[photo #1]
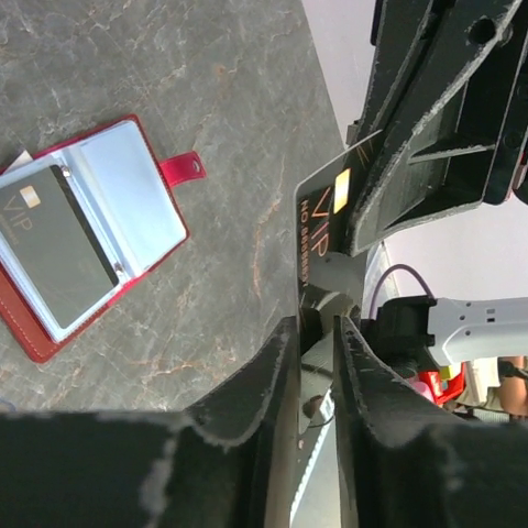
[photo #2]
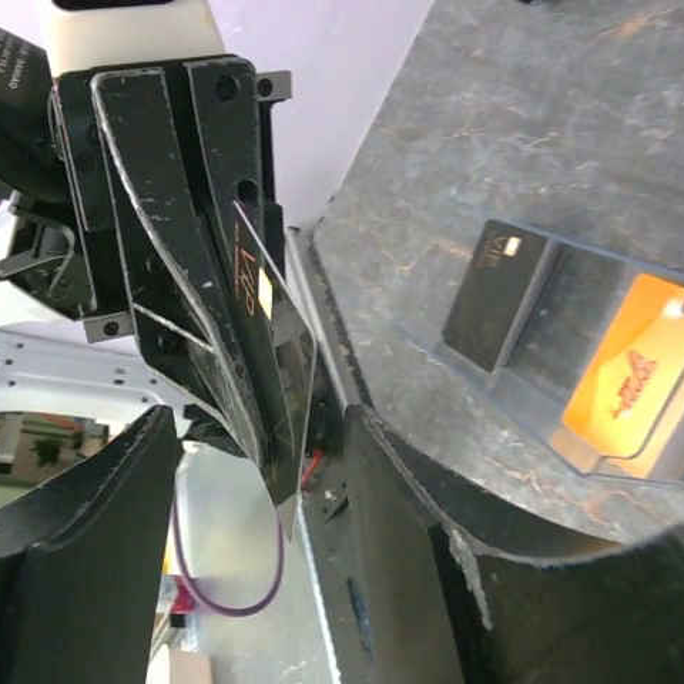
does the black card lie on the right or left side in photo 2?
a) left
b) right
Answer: b
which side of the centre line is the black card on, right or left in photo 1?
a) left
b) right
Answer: a
